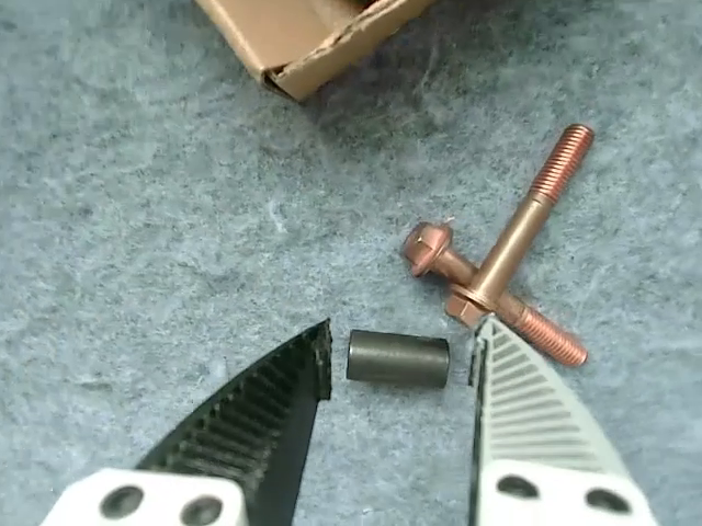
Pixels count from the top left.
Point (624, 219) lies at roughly 17 cm from the camera.
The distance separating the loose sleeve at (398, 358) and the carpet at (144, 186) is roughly 11 cm.
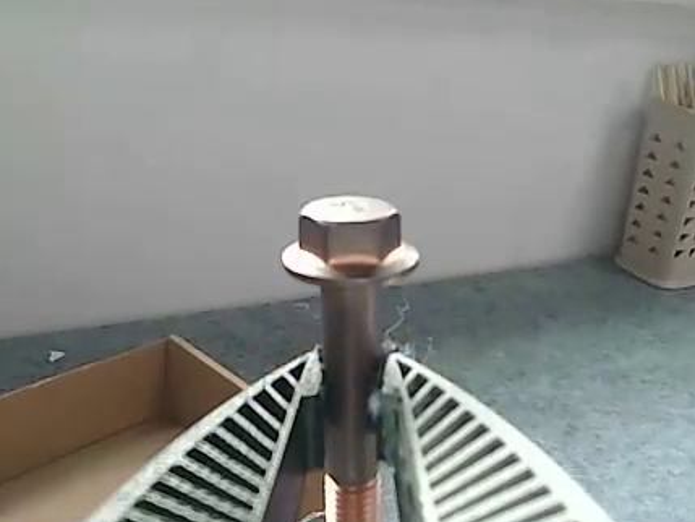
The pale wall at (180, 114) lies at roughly 47 cm from the camera.
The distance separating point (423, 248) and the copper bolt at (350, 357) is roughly 49 cm.
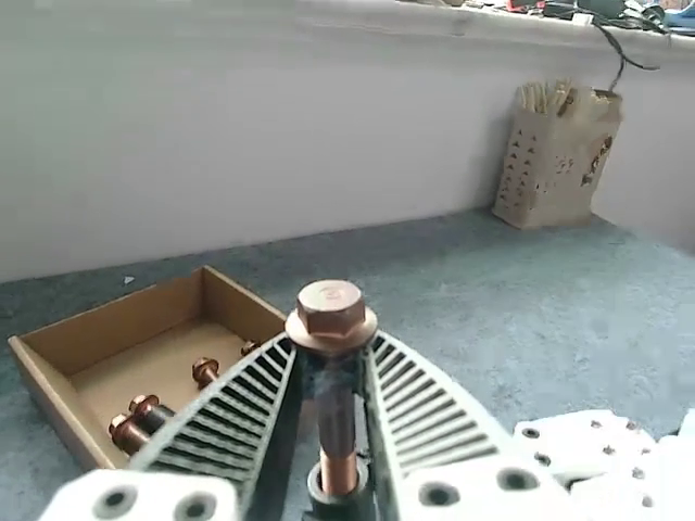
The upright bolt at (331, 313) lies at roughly 12 cm from the camera.
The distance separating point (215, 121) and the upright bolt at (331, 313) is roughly 41 cm.
